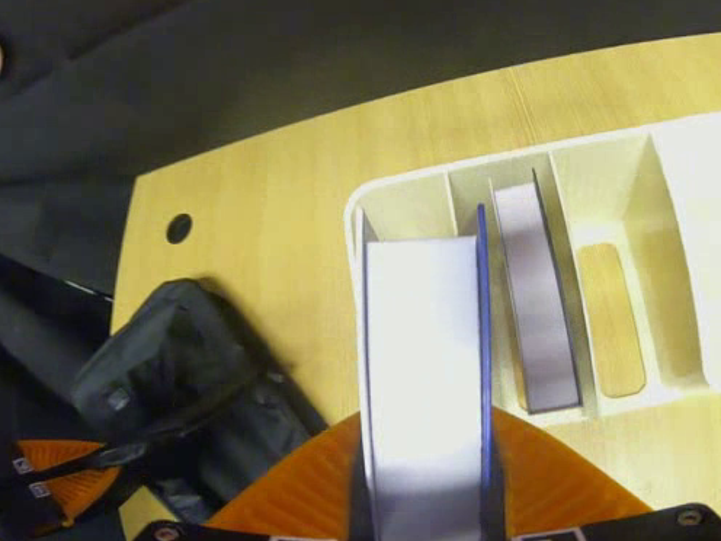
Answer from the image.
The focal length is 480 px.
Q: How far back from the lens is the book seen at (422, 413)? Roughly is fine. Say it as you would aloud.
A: one hundred twenty-seven millimetres
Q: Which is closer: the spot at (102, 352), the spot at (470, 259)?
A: the spot at (470, 259)
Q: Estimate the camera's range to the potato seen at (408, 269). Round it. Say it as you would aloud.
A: not visible
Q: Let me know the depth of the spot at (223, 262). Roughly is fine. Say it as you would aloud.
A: six hundred sixty-one millimetres
